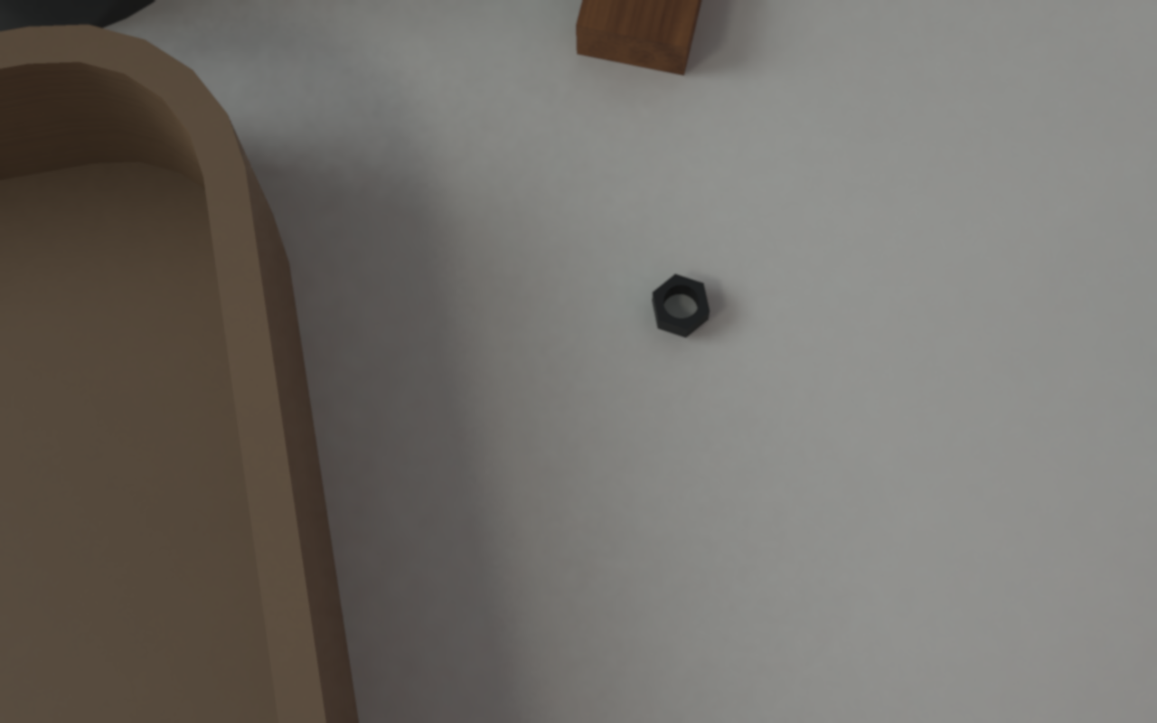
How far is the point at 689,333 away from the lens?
12.89 inches

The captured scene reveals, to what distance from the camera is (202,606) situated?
312 millimetres

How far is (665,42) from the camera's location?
1.099ft

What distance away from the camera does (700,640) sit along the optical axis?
0.31 meters

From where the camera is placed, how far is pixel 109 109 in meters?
0.32

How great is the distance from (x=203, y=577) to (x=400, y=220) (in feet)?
0.25

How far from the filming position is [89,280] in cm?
33.1

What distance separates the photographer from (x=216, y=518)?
31.7 centimetres

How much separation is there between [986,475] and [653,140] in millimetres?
89

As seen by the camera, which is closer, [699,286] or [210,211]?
[210,211]

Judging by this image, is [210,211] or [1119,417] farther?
[1119,417]

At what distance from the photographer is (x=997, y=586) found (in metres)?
0.31

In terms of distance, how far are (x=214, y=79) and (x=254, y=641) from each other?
11.1 centimetres

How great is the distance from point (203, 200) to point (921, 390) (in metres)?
0.14

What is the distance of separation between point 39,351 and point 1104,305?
196 millimetres

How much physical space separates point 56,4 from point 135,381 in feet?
0.25

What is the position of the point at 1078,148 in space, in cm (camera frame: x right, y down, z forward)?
(9.5, -4.1, 34.0)

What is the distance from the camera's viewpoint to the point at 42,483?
1.047 feet

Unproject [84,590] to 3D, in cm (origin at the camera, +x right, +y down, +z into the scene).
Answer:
(-8.7, 4.0, 31.3)

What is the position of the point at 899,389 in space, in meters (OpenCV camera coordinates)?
(0.059, 0.005, 0.326)

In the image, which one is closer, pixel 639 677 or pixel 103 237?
pixel 639 677
